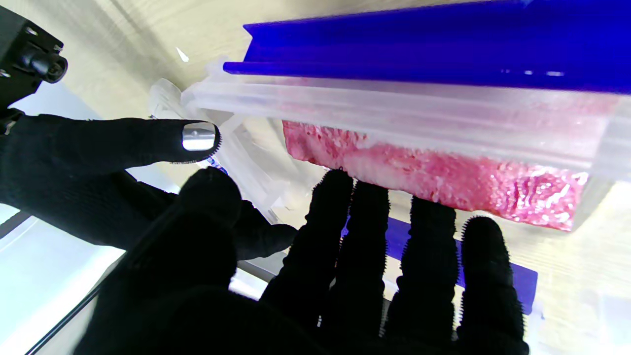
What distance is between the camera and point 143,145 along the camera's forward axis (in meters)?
0.131

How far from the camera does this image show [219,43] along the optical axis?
18.1cm

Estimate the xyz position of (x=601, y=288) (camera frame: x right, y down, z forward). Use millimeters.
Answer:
(181, 72, 171)

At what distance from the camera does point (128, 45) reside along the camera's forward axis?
25.2 cm

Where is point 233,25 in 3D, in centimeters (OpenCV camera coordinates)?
(-5.5, -9.3, 16.3)

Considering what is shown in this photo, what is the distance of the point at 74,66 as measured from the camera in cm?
38.6

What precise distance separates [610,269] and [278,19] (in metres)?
0.239

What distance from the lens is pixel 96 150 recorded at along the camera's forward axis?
131 millimetres

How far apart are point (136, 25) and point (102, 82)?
8.17 inches

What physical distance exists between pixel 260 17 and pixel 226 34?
3.6 centimetres

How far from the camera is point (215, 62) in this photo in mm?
199

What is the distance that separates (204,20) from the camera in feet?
0.565

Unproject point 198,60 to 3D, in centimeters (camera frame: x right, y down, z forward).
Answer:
(-9.7, -9.1, 20.8)

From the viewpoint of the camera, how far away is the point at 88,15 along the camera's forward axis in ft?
0.823

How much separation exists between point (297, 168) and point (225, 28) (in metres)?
0.122

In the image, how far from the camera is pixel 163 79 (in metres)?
0.260
